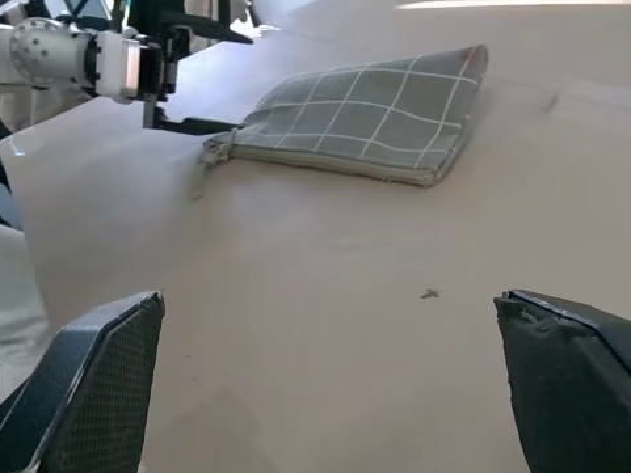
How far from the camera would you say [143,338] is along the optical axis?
3.46 inches

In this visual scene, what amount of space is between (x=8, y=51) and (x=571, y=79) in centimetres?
45.6

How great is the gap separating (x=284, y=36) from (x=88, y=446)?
70.9 centimetres

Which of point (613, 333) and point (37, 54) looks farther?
point (37, 54)

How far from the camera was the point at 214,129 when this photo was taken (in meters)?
0.466

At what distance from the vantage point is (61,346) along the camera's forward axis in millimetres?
70

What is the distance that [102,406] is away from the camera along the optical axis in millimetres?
67

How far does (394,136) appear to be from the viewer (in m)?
0.377

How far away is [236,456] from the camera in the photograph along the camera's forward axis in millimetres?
212

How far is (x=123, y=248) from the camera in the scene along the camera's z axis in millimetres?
374

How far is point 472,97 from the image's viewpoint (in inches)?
14.64

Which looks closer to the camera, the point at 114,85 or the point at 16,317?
the point at 114,85

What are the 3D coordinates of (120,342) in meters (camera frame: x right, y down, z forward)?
(-0.029, 0.016, 0.075)

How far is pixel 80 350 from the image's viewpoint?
0.225ft

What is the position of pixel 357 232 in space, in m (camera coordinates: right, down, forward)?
(0.025, -0.002, 0.319)

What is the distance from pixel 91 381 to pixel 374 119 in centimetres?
34.8

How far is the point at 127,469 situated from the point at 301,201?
0.970 ft

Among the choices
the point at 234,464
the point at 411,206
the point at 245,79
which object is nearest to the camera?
the point at 234,464

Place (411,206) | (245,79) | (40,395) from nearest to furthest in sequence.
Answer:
(40,395) → (411,206) → (245,79)

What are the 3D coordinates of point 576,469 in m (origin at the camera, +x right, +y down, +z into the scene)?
(0.036, 0.033, 0.073)

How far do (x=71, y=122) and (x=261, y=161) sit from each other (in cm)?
35.9

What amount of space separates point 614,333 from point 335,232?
25.2 cm

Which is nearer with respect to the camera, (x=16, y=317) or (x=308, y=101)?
(x=308, y=101)
